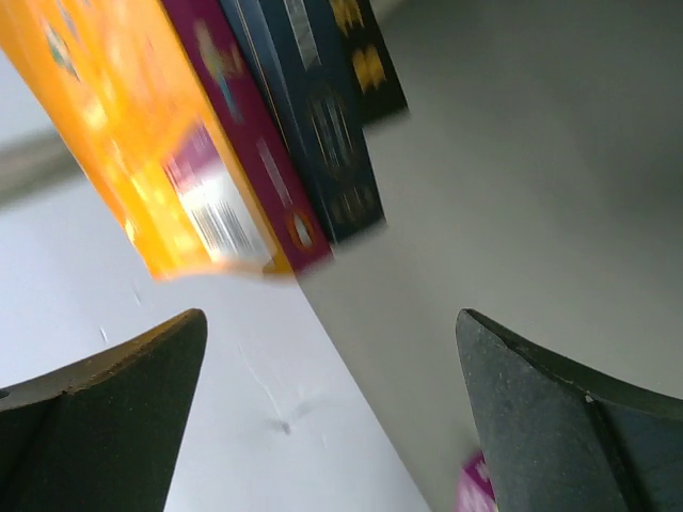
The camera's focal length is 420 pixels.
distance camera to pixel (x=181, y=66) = 3.7 in.
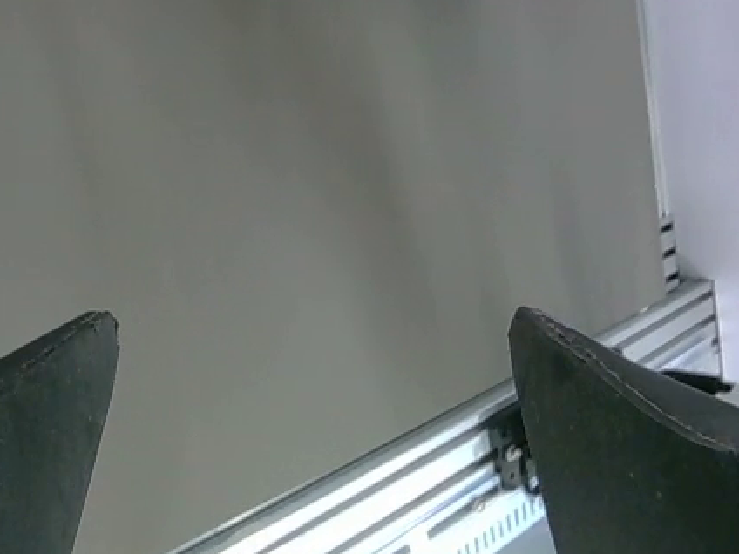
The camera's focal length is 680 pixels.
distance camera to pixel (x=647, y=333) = 30.2 in.
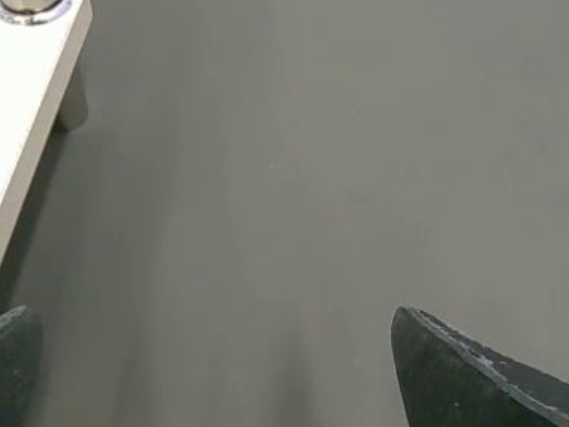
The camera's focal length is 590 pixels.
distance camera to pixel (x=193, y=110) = 11.8 in.
